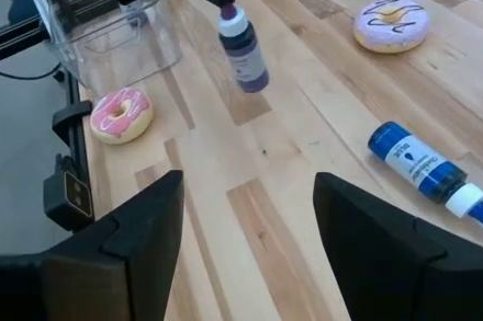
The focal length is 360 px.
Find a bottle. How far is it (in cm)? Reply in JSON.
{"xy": [437, 178], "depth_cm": 28.5}
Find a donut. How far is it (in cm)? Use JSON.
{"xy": [390, 31], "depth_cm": 41.0}
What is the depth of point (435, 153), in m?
0.297
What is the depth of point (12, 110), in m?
2.186
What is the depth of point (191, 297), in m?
0.308
